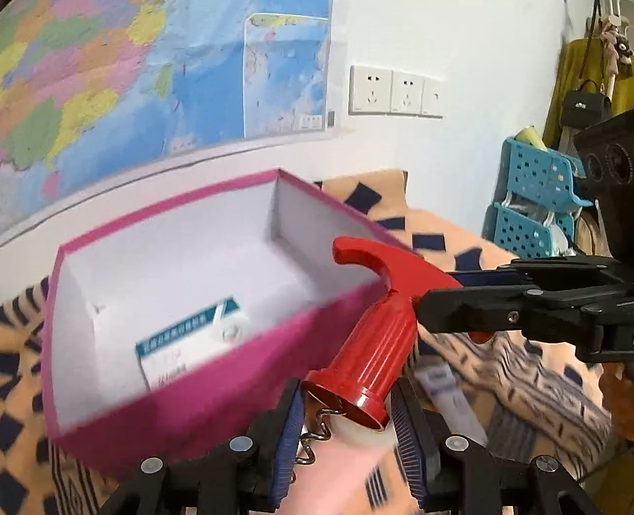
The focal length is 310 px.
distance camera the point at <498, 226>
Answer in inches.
Somewhere near 33.3 inches.
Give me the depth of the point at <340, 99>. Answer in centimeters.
I'd estimate 44.8 centimeters.
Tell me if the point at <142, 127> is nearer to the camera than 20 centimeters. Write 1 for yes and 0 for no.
0
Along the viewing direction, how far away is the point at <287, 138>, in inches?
It's roughly 17.3 inches from the lens.
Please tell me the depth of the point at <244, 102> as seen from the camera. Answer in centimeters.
Close to 37.6 centimeters.
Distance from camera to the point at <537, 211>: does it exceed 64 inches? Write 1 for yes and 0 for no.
0
